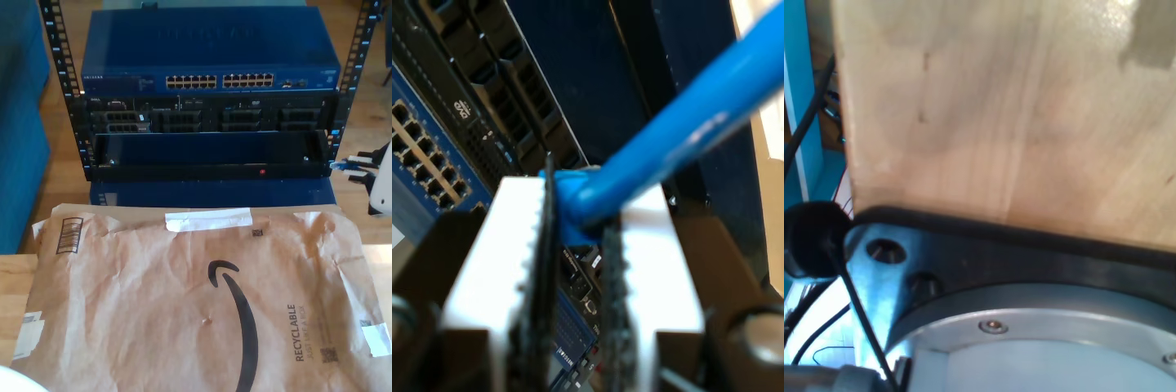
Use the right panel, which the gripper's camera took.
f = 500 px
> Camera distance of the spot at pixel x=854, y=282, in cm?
15.9 centimeters
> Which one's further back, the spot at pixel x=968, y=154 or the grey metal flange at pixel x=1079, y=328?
the grey metal flange at pixel x=1079, y=328
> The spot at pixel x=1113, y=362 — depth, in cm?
13.7 centimeters
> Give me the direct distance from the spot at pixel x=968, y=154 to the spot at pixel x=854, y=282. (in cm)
6.5 centimeters
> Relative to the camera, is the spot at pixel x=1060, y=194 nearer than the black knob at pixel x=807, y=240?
yep
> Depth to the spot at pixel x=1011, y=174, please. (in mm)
124 millimeters
